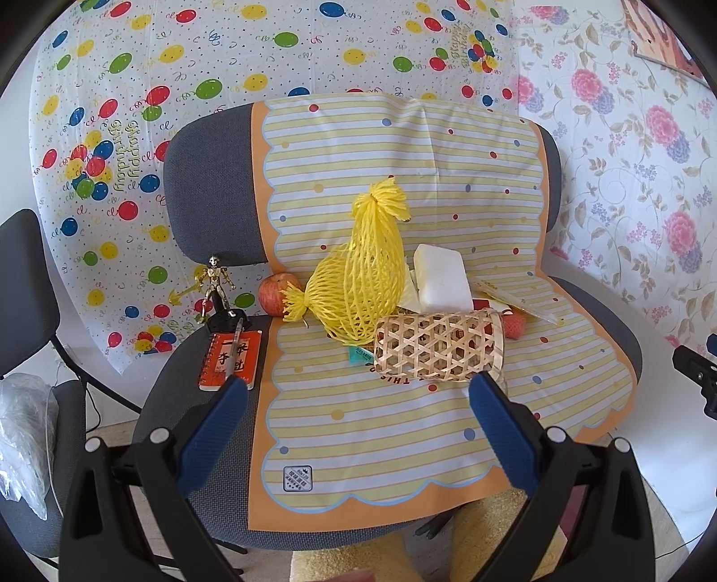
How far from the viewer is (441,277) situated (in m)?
0.358

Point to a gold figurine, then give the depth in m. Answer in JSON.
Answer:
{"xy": [218, 287], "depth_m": 0.402}

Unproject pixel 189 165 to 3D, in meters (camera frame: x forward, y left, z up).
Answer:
(0.350, 0.275, 0.224)

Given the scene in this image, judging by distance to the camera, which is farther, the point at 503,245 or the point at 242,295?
the point at 242,295

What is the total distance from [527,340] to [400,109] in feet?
1.399

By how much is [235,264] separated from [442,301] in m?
0.342

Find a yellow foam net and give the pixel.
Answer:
(359, 287)

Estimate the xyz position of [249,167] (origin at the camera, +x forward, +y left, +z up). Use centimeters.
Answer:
(37.1, 16.8, 21.1)

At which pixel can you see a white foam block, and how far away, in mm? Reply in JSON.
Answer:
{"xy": [442, 280], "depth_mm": 356}

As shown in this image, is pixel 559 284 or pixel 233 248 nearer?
pixel 233 248

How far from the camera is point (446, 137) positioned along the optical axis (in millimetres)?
402

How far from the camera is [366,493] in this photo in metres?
0.215

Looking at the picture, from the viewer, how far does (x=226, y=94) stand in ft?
1.217

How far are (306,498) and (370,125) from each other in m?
0.491

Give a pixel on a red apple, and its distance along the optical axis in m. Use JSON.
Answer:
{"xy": [278, 293], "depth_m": 0.424}

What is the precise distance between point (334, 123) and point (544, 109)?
0.725m

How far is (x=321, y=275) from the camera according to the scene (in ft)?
1.227

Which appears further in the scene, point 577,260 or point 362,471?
point 577,260

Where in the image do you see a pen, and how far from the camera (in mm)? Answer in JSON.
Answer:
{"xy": [231, 358], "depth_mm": 342}

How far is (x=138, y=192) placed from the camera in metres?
0.392

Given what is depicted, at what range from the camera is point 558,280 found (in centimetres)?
50.5

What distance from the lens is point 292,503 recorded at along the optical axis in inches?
8.09
